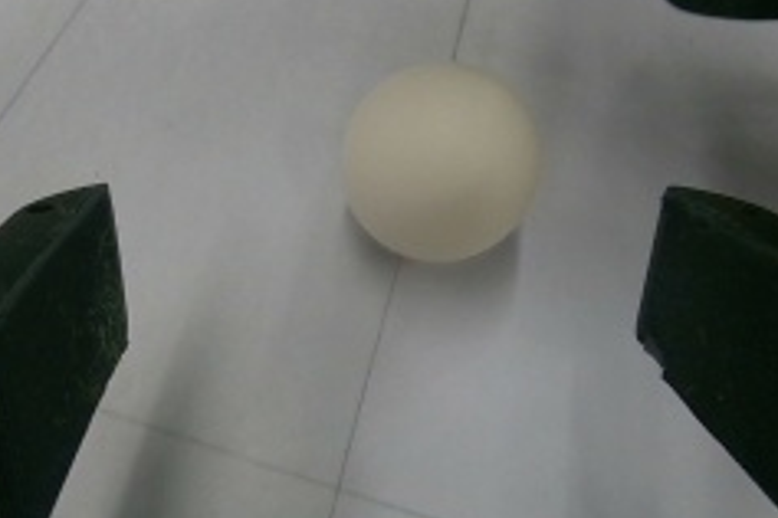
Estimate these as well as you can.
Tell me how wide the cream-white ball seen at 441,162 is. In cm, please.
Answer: 3.7 cm
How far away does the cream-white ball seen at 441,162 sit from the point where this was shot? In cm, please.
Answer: 13.0 cm
